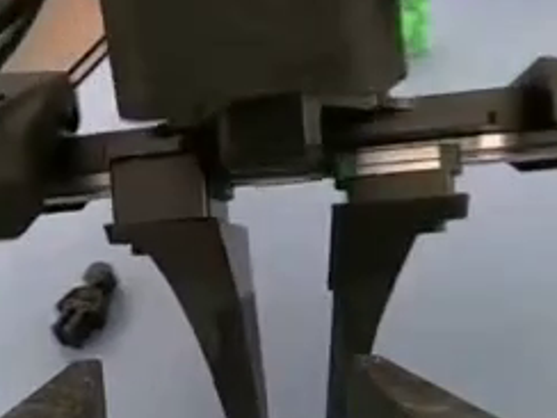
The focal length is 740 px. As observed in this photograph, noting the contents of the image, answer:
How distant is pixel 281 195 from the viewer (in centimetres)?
31.1

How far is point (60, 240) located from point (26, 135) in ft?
0.457

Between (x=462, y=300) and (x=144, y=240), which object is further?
(x=462, y=300)

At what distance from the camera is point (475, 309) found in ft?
0.831

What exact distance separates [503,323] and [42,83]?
15.9cm

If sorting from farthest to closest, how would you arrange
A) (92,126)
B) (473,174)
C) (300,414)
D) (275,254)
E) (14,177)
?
1. (92,126)
2. (473,174)
3. (275,254)
4. (300,414)
5. (14,177)

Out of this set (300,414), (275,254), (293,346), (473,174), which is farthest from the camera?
(473,174)

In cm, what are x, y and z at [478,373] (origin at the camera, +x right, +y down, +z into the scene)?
(5.9, 5.0, 23.3)

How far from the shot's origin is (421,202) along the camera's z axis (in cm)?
17.2

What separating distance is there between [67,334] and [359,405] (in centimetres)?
17.6

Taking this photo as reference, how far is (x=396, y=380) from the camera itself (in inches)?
3.88

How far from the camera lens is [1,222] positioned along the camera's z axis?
17.2cm

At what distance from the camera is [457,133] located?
18.2 centimetres

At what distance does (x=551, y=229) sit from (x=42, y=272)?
0.621ft

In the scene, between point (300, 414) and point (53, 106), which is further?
point (300, 414)

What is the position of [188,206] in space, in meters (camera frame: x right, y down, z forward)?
(-0.021, 0.000, 0.172)

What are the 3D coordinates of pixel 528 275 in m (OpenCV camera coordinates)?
(0.082, 0.023, 0.263)

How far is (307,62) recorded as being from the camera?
12.9 cm

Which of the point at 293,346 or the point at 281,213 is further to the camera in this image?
the point at 281,213

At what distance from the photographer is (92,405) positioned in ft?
0.286

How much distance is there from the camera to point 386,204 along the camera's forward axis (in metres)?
0.172

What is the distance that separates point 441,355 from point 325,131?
95mm

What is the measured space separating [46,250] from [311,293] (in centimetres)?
11.4
